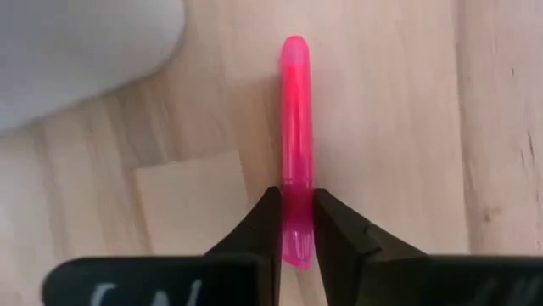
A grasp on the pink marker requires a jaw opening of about 1.1cm.
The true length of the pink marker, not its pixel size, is 8.6cm.
